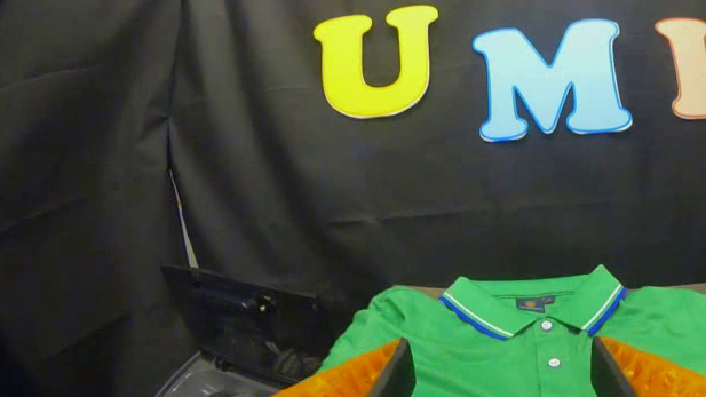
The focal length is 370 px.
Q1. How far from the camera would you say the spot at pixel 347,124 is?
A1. approximately 90.8 cm

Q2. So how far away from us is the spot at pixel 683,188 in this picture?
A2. approximately 58.1 cm

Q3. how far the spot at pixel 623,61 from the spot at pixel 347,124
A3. approximately 68.1 cm

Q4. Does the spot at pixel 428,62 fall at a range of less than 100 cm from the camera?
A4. yes

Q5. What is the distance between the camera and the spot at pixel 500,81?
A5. approximately 73.8 cm

